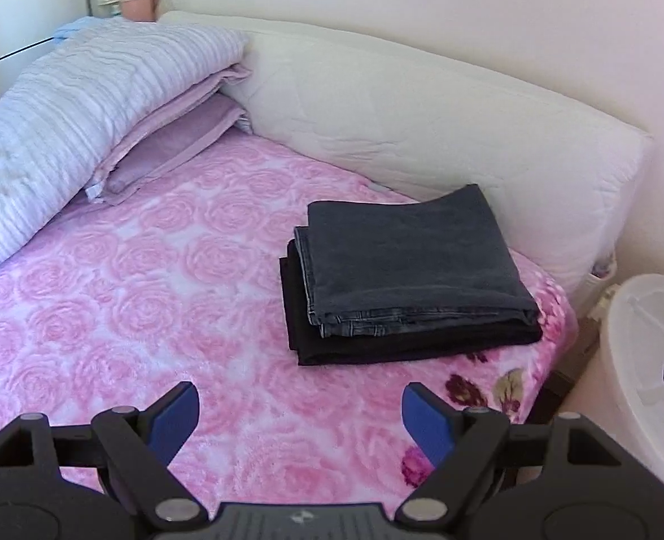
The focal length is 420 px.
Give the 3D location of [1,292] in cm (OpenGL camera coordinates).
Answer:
(-60.8, -3.3, -60.4)

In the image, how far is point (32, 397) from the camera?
0.468 meters

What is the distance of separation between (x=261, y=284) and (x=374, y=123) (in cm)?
40.4

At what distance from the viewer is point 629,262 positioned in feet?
2.586

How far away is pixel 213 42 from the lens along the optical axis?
32.24 inches

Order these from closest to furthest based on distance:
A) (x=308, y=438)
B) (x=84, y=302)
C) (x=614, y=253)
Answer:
(x=308, y=438) → (x=84, y=302) → (x=614, y=253)

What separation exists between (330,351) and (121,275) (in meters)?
0.387

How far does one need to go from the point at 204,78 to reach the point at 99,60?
0.255 metres

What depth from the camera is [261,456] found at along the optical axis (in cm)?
44.7

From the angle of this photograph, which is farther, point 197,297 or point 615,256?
point 615,256

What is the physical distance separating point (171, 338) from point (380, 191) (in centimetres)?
50.0

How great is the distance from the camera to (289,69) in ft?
2.892

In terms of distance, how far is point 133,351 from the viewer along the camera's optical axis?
546mm

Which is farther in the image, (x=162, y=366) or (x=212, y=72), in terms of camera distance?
(x=212, y=72)

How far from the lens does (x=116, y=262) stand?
0.675m

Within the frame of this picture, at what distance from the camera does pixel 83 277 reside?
64.6 centimetres

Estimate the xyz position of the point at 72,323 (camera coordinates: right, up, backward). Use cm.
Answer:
(-40.7, -8.0, -57.1)

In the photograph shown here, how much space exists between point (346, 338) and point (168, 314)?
0.270 metres

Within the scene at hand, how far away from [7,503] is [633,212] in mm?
1005

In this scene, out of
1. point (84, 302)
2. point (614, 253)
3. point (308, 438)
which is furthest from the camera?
point (614, 253)

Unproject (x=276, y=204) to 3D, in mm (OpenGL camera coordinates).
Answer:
(-107, 128, -813)

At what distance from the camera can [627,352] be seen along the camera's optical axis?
0.547m

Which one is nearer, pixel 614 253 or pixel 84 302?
pixel 84 302
